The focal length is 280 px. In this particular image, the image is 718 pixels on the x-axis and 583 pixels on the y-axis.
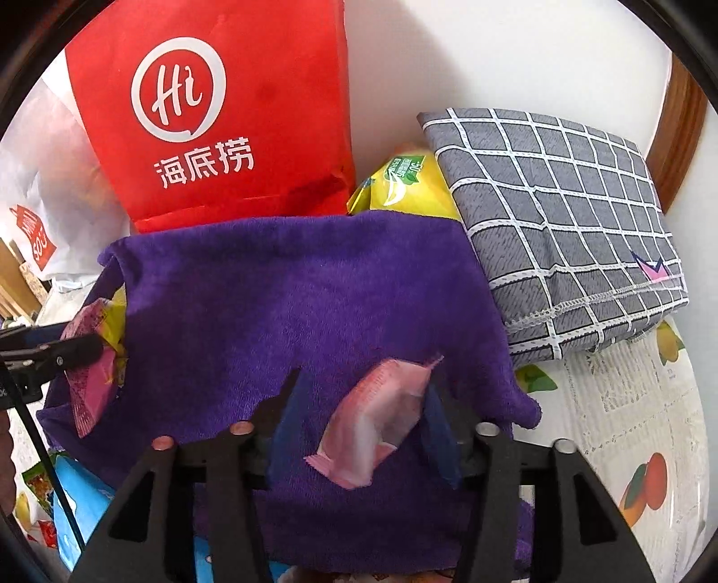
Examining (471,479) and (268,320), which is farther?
(268,320)

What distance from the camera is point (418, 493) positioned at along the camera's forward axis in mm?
110

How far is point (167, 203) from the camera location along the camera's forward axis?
18.7 centimetres

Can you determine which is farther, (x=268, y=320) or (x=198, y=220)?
(x=198, y=220)

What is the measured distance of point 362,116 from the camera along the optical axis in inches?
9.25

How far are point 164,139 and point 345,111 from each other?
0.456 ft

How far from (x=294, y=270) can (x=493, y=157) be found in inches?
7.46

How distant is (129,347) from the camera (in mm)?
166

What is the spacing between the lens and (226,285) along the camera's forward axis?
19.7 cm

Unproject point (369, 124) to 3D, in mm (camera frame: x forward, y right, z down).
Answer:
(243, 5, -187)

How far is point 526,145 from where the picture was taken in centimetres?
19.2

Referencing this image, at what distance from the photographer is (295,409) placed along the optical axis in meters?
0.08

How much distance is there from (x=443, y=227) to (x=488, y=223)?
3.2cm

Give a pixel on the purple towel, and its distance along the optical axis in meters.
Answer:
(292,305), 0.186 meters

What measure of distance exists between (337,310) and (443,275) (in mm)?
72

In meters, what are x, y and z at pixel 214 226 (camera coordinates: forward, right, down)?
(0.197, -0.123, -0.065)

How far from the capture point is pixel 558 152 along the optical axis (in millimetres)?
192

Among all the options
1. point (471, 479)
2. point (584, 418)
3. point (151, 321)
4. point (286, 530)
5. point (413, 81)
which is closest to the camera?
point (471, 479)

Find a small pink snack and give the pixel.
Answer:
(377, 422)
